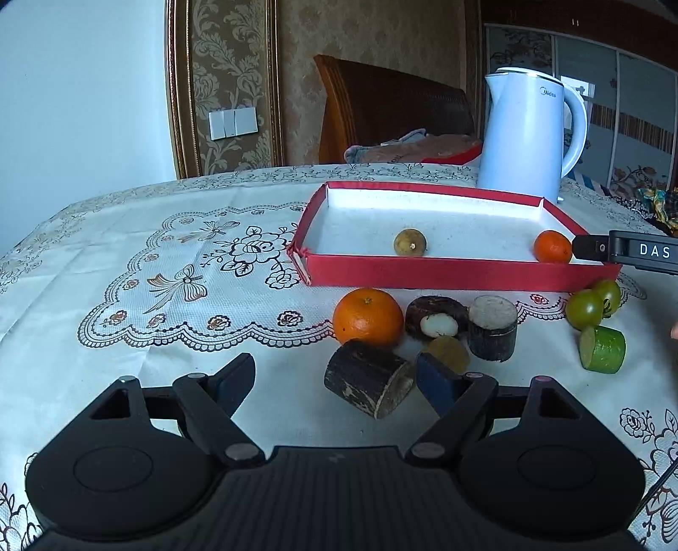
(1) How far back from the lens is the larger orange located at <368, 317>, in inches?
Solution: 7.1 inches
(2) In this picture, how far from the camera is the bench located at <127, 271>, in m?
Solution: 0.282 metres
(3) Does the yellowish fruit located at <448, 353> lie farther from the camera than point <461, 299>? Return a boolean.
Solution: false
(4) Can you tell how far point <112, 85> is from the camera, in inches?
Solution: 22.9 inches
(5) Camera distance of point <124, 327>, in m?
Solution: 0.210 metres
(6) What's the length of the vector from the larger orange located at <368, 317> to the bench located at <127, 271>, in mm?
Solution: 259 millimetres
